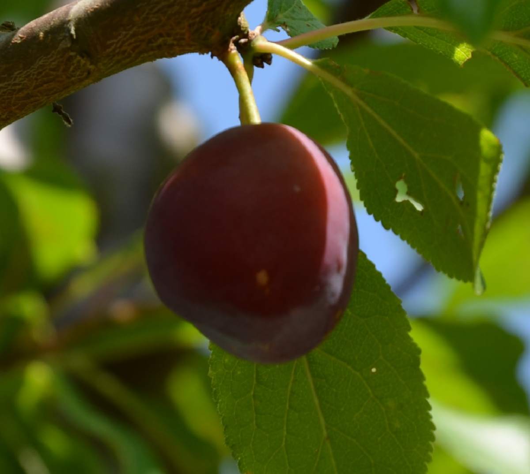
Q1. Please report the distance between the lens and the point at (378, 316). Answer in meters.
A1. 0.251 m

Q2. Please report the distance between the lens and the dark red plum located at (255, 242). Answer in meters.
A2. 0.206 m

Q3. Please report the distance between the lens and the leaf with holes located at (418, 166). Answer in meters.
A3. 0.242 m

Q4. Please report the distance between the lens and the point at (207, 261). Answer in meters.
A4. 0.207 m

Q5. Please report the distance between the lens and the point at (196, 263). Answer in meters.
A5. 0.208 m

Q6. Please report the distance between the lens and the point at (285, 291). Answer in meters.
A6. 0.207 m

